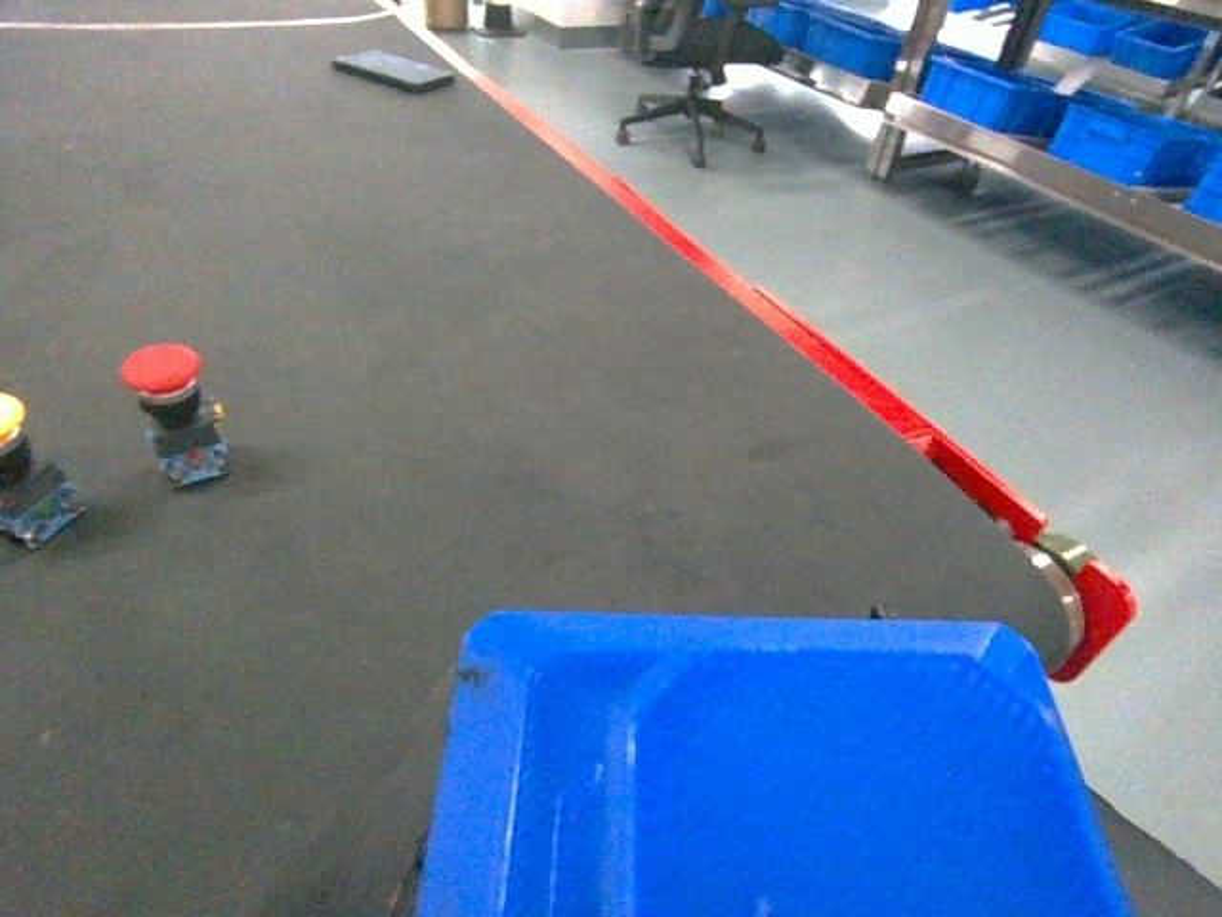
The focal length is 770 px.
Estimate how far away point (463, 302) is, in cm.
65.6
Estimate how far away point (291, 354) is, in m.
0.57
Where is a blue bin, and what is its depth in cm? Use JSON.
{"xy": [774, 763], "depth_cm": 6.3}
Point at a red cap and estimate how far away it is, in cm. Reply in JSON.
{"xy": [155, 371], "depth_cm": 41.3}
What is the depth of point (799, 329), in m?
0.67
